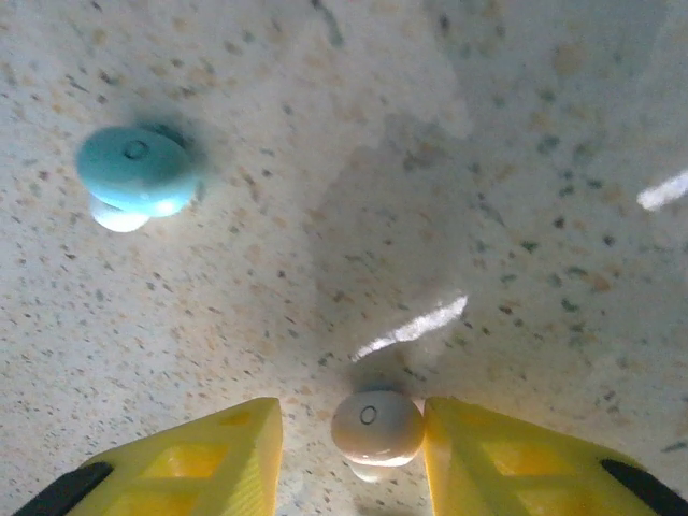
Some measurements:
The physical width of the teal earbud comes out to 0.7 in.
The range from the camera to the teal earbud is 2.9 in.
